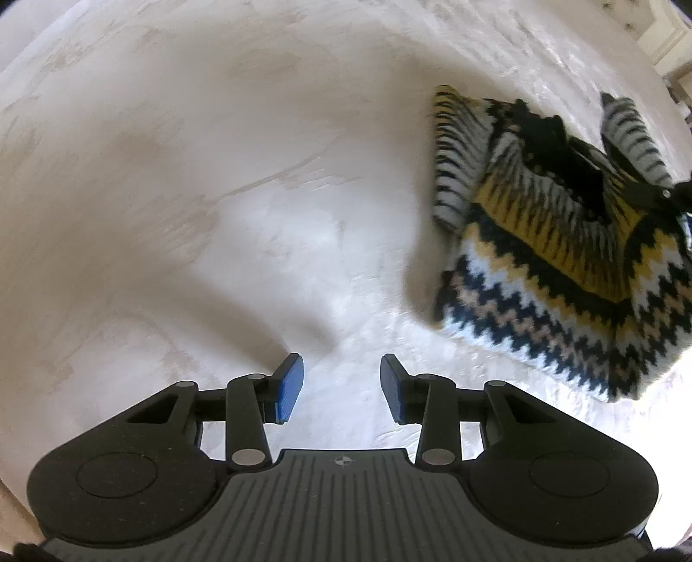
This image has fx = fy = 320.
measured distance the surface at <238, 201> to the small knitted sweater at <558, 259> - 9.5 in
depth reading for the surface at <251, 27> - 8.7 in
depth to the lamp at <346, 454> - not in the image
the surface at <610, 204> observed depth - 9.1 in
